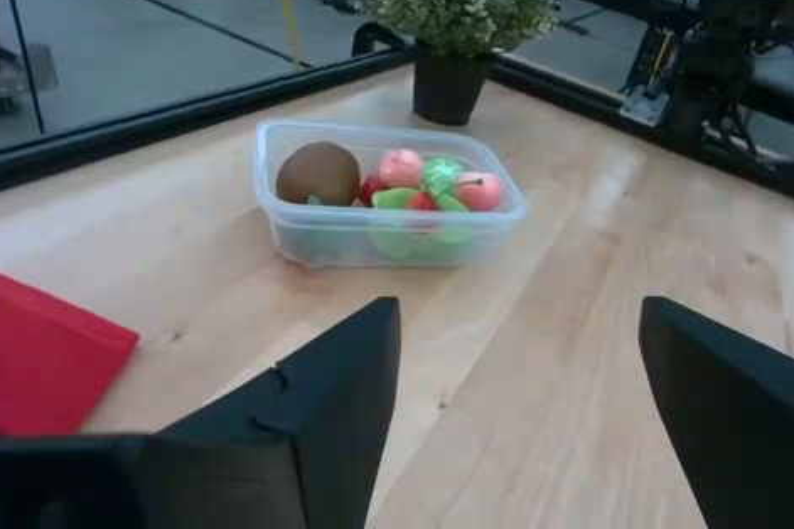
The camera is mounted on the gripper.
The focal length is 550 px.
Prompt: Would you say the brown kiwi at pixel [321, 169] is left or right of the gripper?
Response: left

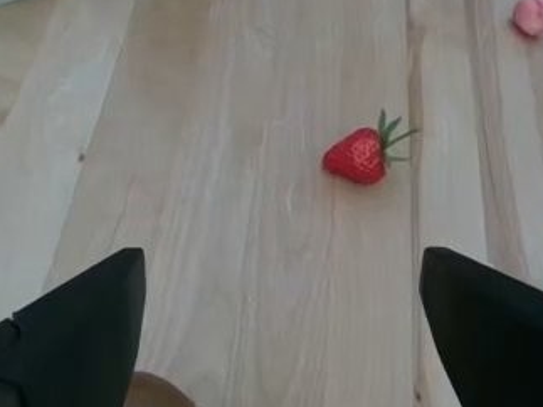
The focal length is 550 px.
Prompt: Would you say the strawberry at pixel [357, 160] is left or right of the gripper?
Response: right

